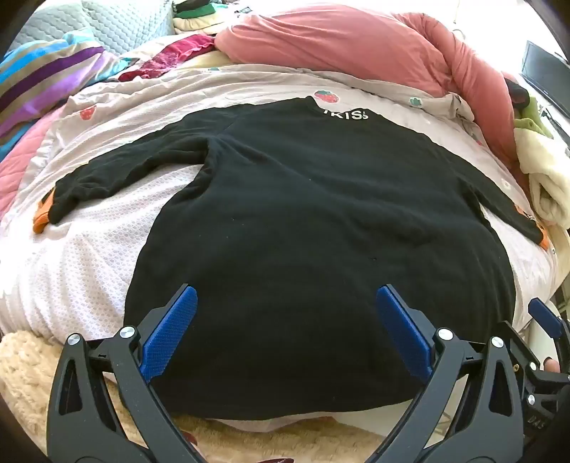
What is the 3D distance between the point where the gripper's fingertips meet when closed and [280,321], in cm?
2.6

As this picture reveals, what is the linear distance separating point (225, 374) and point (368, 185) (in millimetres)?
233

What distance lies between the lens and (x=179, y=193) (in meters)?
0.180

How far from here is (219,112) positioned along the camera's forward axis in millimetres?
308

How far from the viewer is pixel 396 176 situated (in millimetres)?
260

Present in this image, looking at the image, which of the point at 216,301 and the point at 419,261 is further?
the point at 419,261

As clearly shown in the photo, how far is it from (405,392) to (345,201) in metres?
0.184

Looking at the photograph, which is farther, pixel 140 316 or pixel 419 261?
pixel 419 261

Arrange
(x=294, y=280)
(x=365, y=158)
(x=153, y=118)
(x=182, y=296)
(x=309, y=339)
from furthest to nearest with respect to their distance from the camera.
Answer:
(x=153, y=118), (x=365, y=158), (x=294, y=280), (x=309, y=339), (x=182, y=296)

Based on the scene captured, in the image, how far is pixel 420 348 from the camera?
0.207 feet

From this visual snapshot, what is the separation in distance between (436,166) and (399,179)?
107 millimetres

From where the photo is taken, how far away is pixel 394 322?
87mm

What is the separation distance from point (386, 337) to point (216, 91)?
0.496 meters

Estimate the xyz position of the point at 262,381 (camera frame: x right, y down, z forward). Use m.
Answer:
(-0.014, 0.098, 0.114)

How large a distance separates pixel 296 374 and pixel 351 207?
14.9 cm

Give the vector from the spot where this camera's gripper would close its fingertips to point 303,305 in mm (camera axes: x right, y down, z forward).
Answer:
(13, 18, 10)

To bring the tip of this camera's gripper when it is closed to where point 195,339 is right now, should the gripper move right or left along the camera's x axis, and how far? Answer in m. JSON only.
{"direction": "left", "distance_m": 0.057}

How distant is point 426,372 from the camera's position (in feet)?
0.174

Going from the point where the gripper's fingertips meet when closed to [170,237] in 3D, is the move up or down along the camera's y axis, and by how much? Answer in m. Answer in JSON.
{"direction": "up", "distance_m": 0.027}

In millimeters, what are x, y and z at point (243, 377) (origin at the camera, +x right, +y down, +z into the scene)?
(-26, 95, 113)

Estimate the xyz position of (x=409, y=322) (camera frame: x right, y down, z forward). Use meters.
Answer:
(0.053, 0.040, 0.075)

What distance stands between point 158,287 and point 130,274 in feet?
0.118

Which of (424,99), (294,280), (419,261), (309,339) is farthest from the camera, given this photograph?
(424,99)

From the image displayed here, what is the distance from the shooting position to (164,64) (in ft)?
1.756

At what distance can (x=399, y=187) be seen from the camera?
0.245 meters

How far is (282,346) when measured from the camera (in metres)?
0.125
